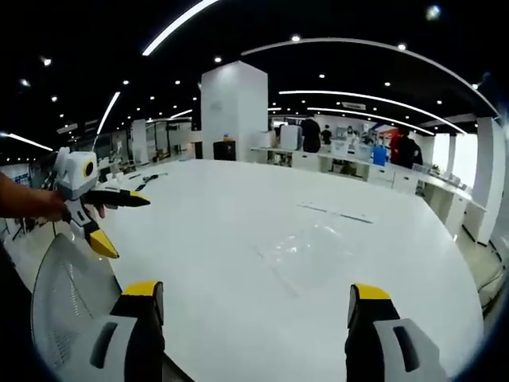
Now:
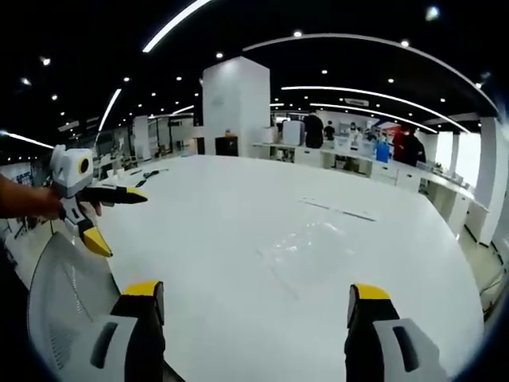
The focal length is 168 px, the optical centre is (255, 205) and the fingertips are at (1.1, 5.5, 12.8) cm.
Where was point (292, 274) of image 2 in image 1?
[292, 275]
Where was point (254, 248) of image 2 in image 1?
[253, 251]
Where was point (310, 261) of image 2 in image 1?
[309, 262]
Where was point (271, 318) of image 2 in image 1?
[273, 317]
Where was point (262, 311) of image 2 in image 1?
[264, 310]
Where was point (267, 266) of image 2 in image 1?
[268, 266]
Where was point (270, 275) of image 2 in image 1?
[270, 276]
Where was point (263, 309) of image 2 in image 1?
[265, 308]
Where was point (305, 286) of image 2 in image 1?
[305, 287]
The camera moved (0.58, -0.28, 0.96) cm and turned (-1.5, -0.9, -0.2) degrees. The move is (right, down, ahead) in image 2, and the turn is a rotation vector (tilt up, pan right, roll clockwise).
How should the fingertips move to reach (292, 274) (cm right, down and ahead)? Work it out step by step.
Same point in image 1: (292, 275)
Lens distortion: small
Without the rotation = (292, 275) rotated by (1.5, 0.9, 0.2) degrees = (294, 270)
Parallax in y = 270 - 274 = -4 px, too small to triangulate
Estimated depth ≈ 28.7 cm
Right of the camera ≈ 6.7 cm
Down from the camera ≈ 12.8 cm
From the fingertips = (right, down, depth) - fingertips = (6.7, 12.8, 28.7) - (1.1, 5.5, 12.8) = (5.6, 7.3, 15.9) cm
Between the fingers? no
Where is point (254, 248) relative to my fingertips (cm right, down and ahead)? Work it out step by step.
Same point in image 1: (253, 251)
Lens distortion: small
Without the rotation = (253, 251) rotated by (1.5, 0.9, 0.2) degrees = (255, 246)
Parallax in y = 246 - 248 = -2 px, too small to triangulate
Estimated depth ≈ 35.8 cm
Right of the camera ≈ -0.4 cm
Down from the camera ≈ 9.5 cm
From the fingertips = (right, down, depth) - fingertips = (-0.4, 9.5, 35.8) - (1.1, 5.5, 12.8) = (-1.5, 4.0, 23.0) cm
Between the fingers? no
